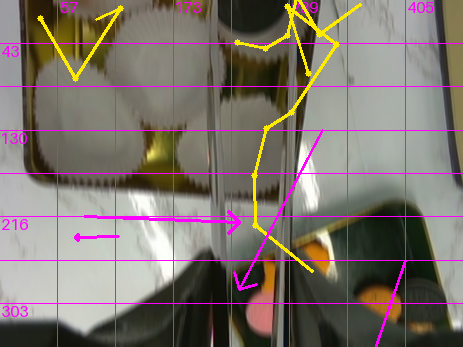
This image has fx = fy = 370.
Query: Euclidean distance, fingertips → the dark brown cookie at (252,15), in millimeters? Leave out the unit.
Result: 141
